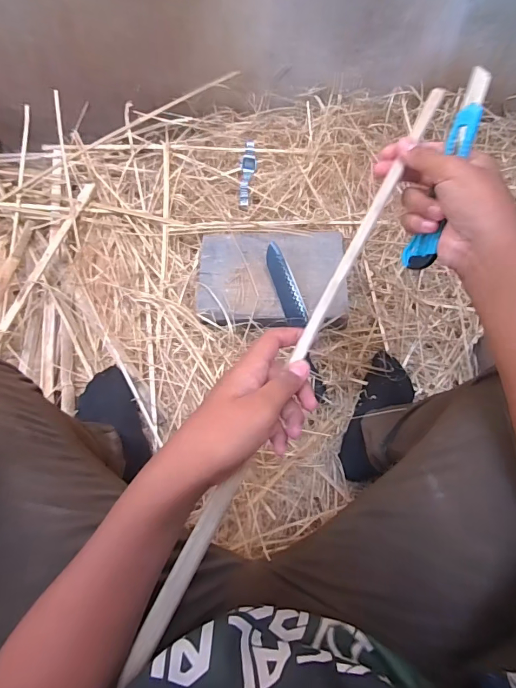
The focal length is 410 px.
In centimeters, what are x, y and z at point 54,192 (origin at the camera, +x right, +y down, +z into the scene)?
(-45.1, -34.1, 93.8)

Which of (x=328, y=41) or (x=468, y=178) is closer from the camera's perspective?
(x=468, y=178)

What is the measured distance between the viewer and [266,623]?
1.095ft

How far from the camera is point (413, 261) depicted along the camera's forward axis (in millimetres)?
379

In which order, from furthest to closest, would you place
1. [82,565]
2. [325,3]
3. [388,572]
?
[325,3] → [388,572] → [82,565]

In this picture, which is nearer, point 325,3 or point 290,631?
point 290,631

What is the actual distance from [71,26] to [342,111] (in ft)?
1.811

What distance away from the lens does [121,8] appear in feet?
2.488

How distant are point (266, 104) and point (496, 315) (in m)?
0.815

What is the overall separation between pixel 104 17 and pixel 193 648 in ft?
3.230

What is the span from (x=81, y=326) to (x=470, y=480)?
722mm

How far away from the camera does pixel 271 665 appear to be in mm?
299

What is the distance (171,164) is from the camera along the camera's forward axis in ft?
2.881

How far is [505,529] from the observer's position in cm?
33.6

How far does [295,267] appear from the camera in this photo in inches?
30.47

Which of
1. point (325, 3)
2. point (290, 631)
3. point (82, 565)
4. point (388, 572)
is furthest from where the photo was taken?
point (325, 3)

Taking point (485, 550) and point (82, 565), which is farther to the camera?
point (485, 550)

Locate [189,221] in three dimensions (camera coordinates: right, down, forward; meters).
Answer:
(-0.143, -0.262, 0.877)

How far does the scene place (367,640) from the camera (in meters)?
0.357

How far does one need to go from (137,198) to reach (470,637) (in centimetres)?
90.6

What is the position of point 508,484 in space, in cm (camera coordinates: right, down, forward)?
(21.0, 11.7, 34.2)

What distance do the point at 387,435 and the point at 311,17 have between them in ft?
2.571

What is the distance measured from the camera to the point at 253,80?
2.852ft
